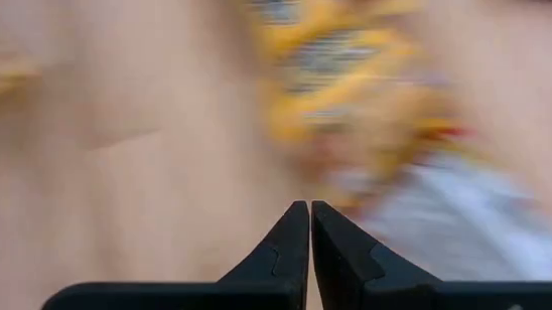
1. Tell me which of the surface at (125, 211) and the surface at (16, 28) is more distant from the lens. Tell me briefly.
That's the surface at (16, 28).
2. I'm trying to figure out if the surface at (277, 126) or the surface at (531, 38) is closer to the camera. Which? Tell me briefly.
It looks like the surface at (277, 126) is nearer.
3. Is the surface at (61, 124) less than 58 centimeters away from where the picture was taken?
yes
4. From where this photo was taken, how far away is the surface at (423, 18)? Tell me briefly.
The depth is 28.0 centimeters.
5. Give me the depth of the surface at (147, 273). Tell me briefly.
Looks like 21.6 centimeters.
